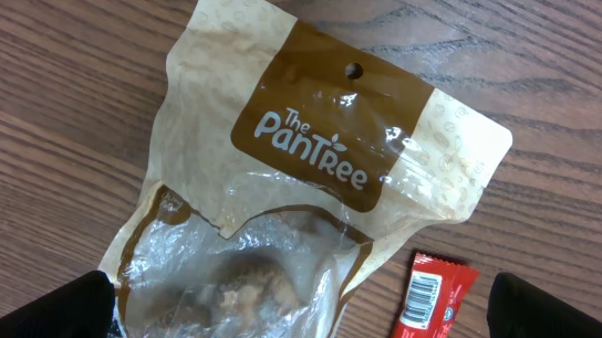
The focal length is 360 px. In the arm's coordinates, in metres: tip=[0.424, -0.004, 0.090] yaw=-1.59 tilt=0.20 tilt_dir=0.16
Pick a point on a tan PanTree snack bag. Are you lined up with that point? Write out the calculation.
Tan PanTree snack bag: at (319, 155)
Spot straight below the gripper: (299, 203)
Gap right in the picture ≈ 0.009 m
Gap up in the picture ≈ 0.022 m
Picture right, in the arm's axes = (cos(yaw), sin(yaw)) = (cos(-1.59), sin(-1.59)) = (-0.019, -1.000)
Picture up, in the arm's axes = (-sin(yaw), cos(yaw)) = (1.000, -0.019)
Move = gap right × picture right + gap up × picture up = 0.009 × (-0.019, -1.000) + 0.022 × (1.000, -0.019) = (0.022, -0.009) m
Goal = tip + move = (0.424, -0.004) + (0.022, -0.009) = (0.446, -0.013) m
Length of the move = √(0.022² + (-0.009)²) = 0.024 m
Lined up (within 0.02 m)? 0.024 ≥ 0.02, so no
